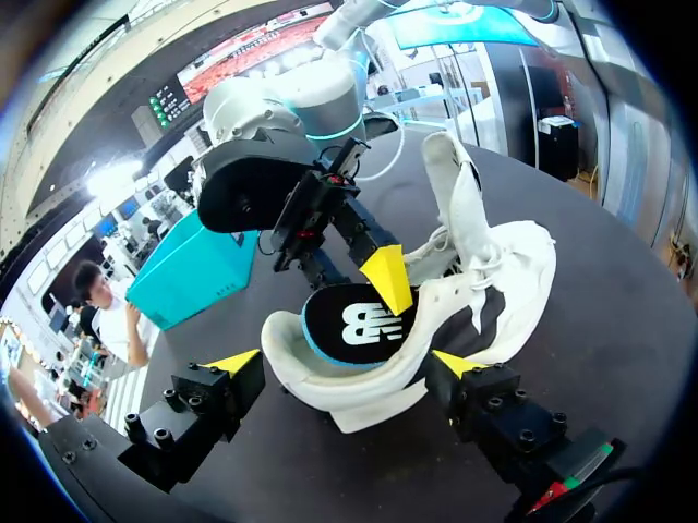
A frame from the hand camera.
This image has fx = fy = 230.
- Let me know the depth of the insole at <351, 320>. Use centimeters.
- Around 14.9 cm
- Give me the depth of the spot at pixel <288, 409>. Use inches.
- Around 8.1 in
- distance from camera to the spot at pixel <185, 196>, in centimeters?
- Around 478.5 cm
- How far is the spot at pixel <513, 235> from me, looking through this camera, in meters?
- Around 0.164 m
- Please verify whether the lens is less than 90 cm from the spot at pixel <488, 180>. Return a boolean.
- True
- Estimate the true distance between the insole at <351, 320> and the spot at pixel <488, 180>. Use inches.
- Around 15.8 in
